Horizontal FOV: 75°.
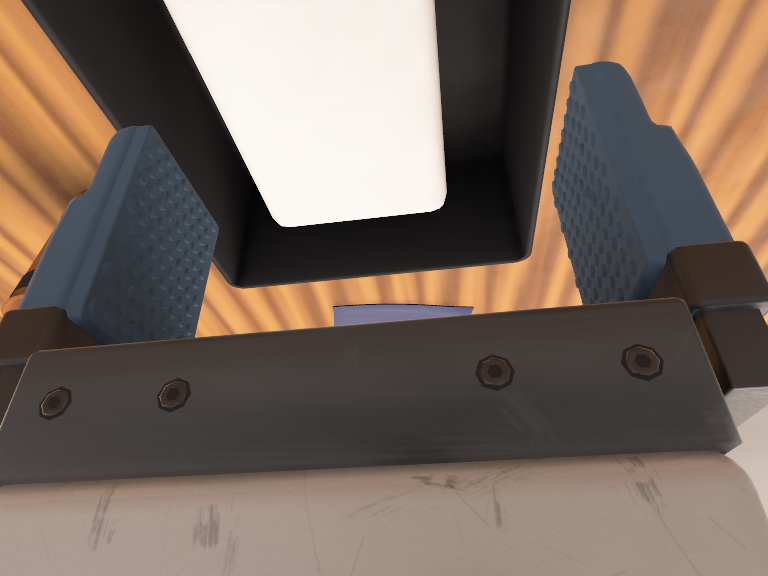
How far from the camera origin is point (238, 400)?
0.067 m

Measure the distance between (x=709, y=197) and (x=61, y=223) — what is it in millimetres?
120

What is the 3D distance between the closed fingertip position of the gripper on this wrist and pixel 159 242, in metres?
0.054

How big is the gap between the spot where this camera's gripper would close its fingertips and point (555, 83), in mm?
106

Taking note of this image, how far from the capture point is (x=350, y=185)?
23.2cm

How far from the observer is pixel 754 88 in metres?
0.298

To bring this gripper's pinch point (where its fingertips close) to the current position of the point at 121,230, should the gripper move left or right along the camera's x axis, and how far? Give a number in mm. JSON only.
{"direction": "left", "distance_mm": 49}

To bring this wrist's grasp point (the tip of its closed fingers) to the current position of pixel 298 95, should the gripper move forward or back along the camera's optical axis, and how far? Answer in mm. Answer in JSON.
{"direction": "forward", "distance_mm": 64}

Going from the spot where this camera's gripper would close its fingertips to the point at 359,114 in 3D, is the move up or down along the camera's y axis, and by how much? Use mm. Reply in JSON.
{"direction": "up", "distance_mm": 36}

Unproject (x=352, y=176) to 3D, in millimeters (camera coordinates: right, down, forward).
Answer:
(-14, -50, 227)

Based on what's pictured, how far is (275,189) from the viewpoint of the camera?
0.765 feet

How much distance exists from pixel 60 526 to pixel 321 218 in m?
0.200

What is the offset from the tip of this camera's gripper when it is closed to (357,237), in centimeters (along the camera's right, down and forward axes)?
(-1.2, 0.1, 18.5)

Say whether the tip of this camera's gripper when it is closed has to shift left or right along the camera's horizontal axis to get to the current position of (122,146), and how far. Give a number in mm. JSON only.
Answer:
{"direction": "left", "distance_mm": 54}

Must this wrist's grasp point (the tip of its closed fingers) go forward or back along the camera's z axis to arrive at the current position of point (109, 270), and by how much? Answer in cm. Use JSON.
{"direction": "back", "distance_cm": 3.1}

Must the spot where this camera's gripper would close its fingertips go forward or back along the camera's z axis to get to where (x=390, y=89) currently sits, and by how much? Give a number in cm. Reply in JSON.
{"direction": "forward", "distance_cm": 6.3}

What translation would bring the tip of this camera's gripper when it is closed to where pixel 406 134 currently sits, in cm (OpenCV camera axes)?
(1.4, -3.1, 8.0)

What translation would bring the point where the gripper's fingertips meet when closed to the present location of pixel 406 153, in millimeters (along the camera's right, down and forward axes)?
(14, -25, 89)

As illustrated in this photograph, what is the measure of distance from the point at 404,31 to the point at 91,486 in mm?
162

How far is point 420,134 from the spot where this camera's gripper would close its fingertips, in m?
0.088
